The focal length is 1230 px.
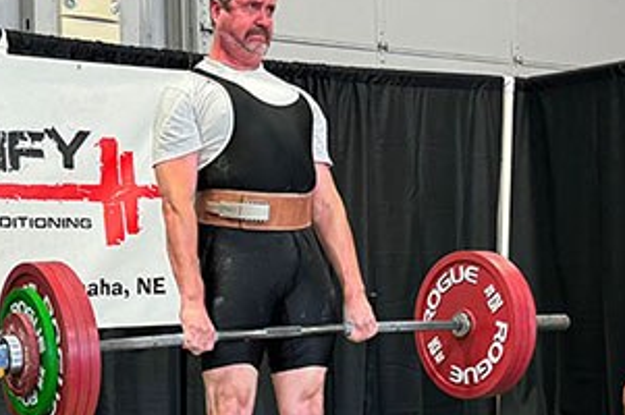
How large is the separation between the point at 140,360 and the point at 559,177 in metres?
2.29

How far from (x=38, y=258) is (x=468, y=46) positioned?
3269 mm

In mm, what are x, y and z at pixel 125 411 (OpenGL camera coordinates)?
(-739, -810, -4810)

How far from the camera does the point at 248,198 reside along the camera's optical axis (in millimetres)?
2763

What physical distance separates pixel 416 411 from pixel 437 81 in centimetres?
154

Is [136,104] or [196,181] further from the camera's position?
[136,104]

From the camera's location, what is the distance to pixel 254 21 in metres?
2.80

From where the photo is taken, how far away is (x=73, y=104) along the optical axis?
4.58 m

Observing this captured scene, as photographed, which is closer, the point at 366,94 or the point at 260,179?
the point at 260,179

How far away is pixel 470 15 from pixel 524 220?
4.68ft

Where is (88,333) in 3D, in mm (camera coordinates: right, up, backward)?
(-452, -253, -2450)

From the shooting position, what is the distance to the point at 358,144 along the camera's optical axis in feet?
18.4

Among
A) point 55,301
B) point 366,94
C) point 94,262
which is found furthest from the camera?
point 366,94

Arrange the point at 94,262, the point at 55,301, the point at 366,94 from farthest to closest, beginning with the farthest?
1. the point at 366,94
2. the point at 94,262
3. the point at 55,301

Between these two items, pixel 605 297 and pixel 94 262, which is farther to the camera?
pixel 605 297

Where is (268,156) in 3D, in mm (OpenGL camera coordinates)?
(-99, 114, -2774)

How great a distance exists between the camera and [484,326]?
120 inches

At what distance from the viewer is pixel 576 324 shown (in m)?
5.84

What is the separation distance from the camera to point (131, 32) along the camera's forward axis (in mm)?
5667

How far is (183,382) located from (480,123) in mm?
1995

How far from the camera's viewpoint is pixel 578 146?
5881 millimetres

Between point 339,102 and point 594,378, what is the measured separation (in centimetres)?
174

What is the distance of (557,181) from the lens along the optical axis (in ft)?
19.6
